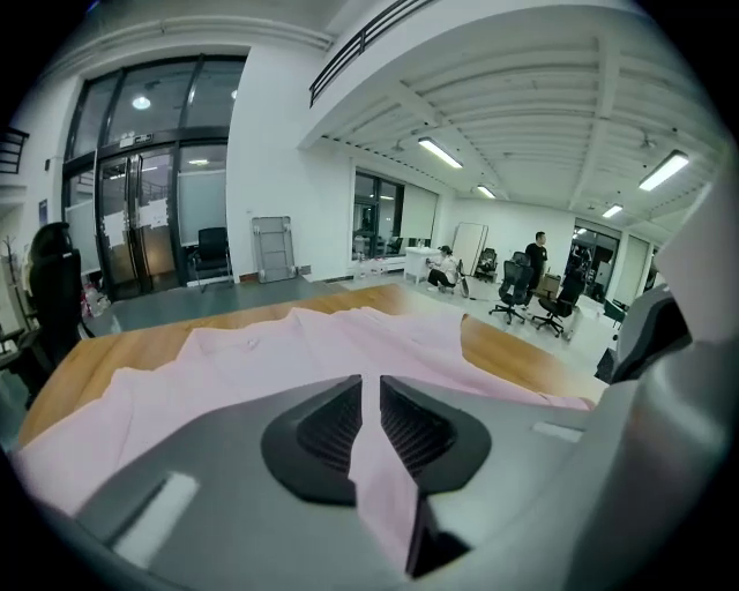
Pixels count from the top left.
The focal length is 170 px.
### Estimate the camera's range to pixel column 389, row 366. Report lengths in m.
0.23 meters.

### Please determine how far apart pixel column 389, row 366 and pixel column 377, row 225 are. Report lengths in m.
4.54 meters.

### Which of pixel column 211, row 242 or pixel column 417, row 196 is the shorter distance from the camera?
Pixel column 211, row 242.

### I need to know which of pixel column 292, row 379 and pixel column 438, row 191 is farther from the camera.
Pixel column 438, row 191.

